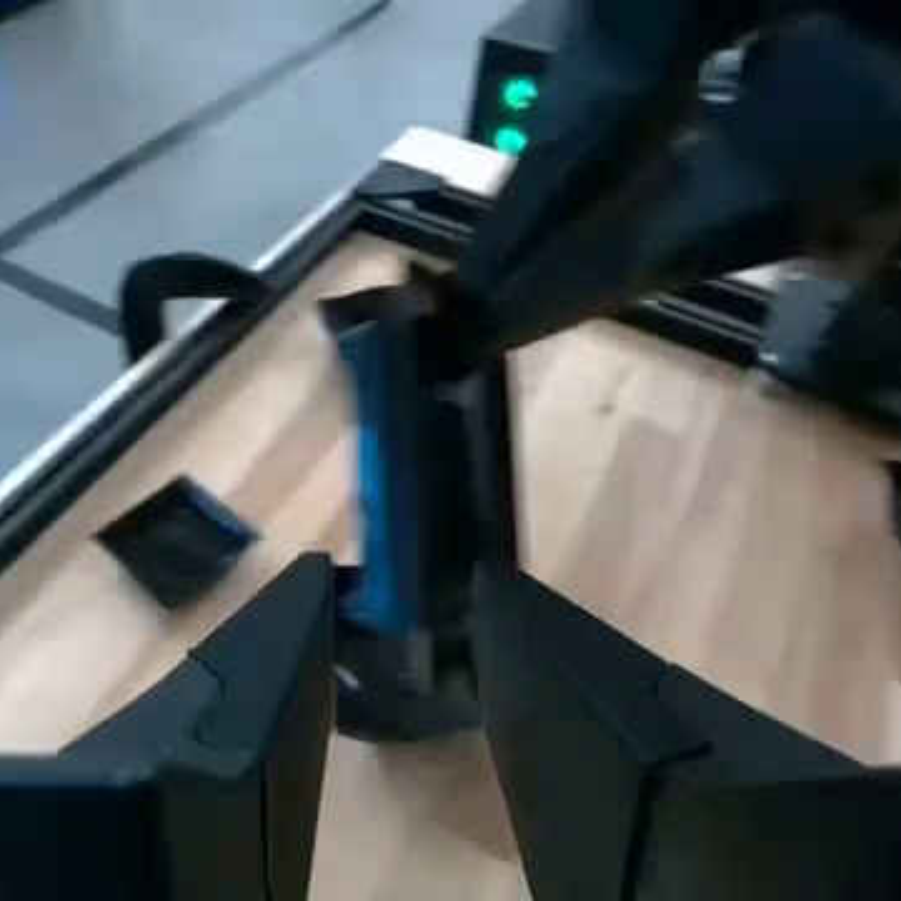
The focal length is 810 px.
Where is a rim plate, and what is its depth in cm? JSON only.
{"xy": [176, 536], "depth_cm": 42.2}
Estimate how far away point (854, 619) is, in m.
0.42
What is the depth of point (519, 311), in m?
0.14
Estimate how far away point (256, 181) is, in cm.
249.4
